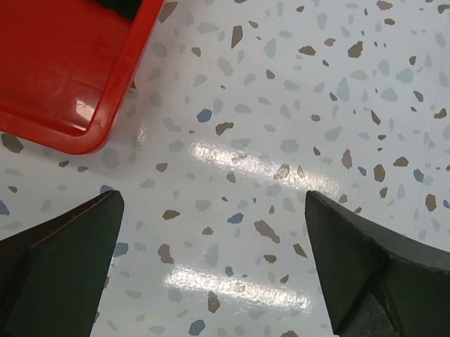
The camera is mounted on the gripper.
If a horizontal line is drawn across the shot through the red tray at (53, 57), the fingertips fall below it.
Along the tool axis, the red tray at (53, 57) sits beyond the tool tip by 16.8 cm.
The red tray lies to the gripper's left.
